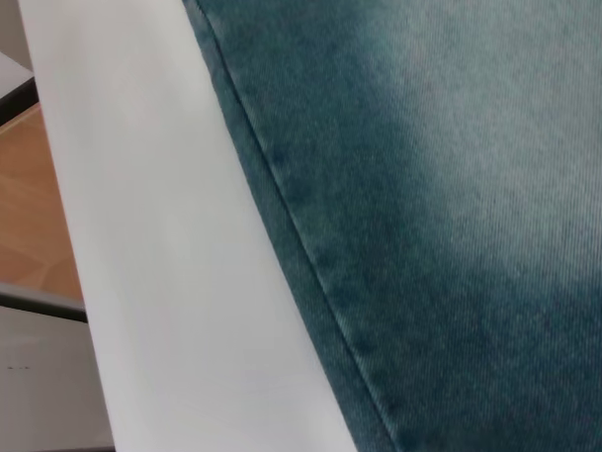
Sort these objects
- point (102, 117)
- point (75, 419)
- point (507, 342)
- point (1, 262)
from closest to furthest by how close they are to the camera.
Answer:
point (507, 342), point (102, 117), point (75, 419), point (1, 262)

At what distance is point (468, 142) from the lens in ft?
0.714

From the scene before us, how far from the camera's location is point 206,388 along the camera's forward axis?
23.2 centimetres

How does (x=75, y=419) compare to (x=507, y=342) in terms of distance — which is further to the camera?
(x=75, y=419)

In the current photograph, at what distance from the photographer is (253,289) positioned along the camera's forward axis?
0.235 meters

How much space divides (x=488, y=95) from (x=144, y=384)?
6.85 inches

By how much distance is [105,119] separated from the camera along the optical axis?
0.291m

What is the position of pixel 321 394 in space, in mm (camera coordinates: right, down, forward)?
(7, 60, 214)

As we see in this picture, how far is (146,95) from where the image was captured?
0.284 meters

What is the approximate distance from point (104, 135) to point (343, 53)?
0.121 meters

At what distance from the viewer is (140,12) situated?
30.1cm

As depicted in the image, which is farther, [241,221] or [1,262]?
[1,262]

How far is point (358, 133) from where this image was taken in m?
0.235

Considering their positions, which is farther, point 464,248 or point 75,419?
point 75,419

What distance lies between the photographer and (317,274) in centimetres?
22.5

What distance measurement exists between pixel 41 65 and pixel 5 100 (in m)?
1.480

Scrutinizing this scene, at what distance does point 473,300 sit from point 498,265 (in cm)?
1.5

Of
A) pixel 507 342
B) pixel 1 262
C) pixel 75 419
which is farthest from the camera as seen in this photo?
pixel 1 262

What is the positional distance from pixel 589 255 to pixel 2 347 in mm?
498

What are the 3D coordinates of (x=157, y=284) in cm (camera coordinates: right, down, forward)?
(-6.0, 2.5, 25.3)

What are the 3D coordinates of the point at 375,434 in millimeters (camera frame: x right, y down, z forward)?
(25, 70, 201)

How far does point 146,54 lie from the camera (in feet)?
0.956

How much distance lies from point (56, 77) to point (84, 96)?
0.95 inches
